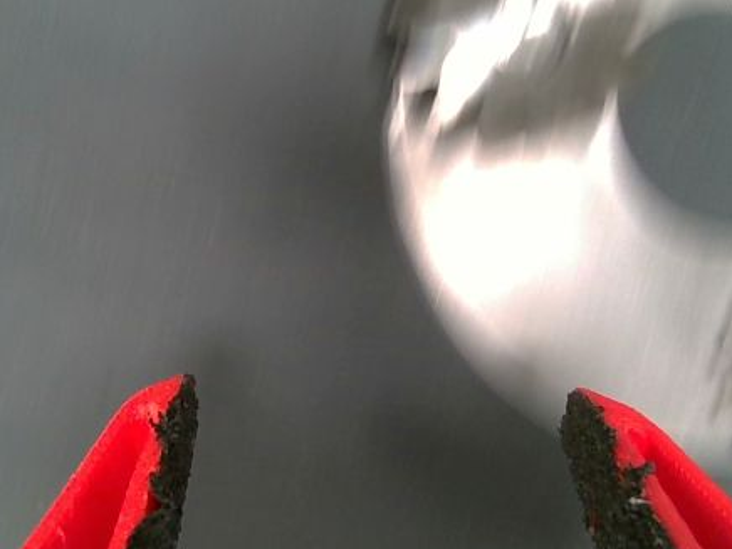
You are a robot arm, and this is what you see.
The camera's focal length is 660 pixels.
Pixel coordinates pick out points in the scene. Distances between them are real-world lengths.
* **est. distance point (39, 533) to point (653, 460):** 7.0 centimeters
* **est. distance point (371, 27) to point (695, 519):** 9.7 centimeters
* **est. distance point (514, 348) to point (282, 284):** 4.7 centimeters
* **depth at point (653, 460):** 8.2 centimeters
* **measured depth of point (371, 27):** 12.5 centimeters
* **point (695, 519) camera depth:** 7.6 centimeters
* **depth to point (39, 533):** 6.6 centimeters
